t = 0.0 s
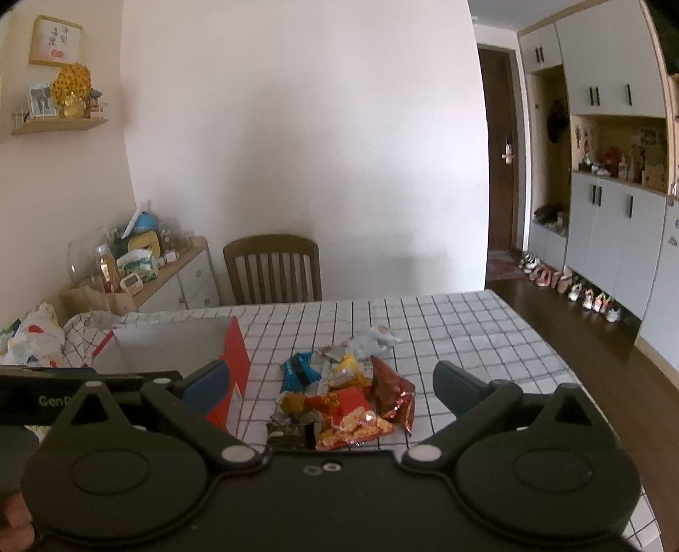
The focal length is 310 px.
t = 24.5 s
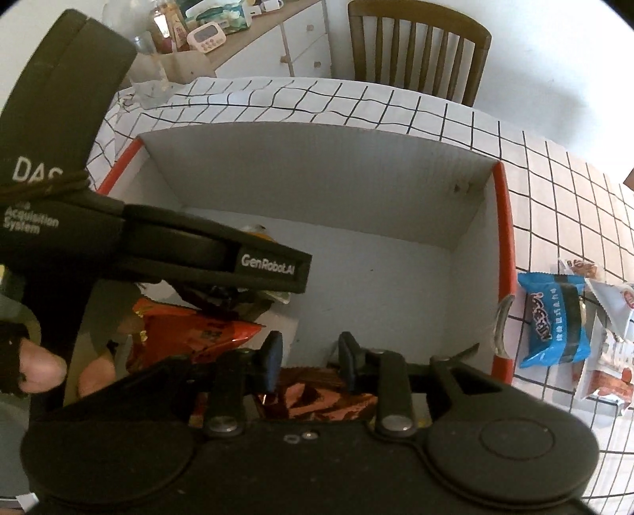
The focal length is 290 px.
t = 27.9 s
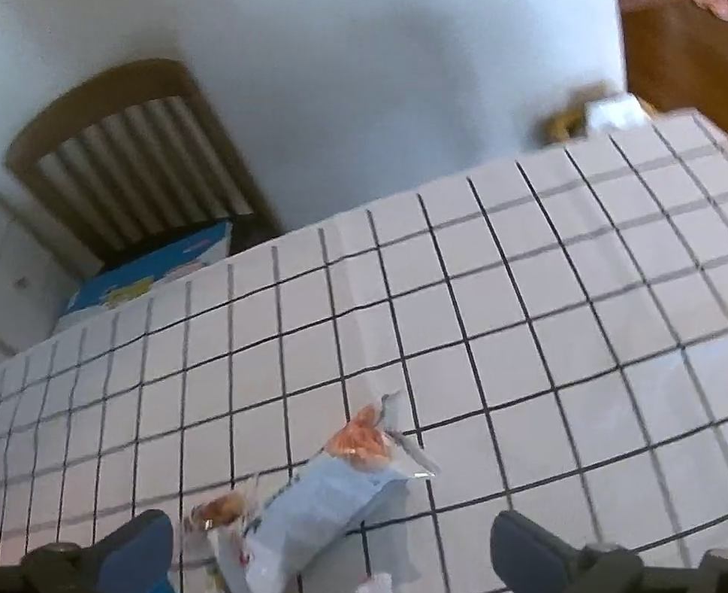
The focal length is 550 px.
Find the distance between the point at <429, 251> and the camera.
approximately 353 millimeters
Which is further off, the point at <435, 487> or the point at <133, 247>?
the point at <133, 247>
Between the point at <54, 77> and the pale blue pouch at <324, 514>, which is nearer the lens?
the pale blue pouch at <324, 514>
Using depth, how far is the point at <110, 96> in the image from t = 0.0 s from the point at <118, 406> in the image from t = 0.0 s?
approximately 1477 millimeters
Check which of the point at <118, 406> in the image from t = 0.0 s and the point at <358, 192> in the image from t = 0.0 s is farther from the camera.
the point at <358, 192> in the image from t = 0.0 s
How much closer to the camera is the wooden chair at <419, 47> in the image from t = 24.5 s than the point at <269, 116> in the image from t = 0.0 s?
421 millimeters
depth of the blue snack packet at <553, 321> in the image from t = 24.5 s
approximately 156 millimeters
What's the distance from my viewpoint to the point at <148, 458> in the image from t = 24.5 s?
approximately 41 millimeters
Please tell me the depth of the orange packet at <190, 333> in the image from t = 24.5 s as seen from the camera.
approximately 160 millimeters
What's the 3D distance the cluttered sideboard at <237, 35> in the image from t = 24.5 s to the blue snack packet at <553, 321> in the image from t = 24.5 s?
approximately 710 millimeters
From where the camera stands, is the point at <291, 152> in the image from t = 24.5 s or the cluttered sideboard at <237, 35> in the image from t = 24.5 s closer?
the point at <291, 152> in the image from t = 24.5 s
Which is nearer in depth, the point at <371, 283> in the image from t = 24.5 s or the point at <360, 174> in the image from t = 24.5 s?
the point at <360, 174> in the image from t = 24.5 s
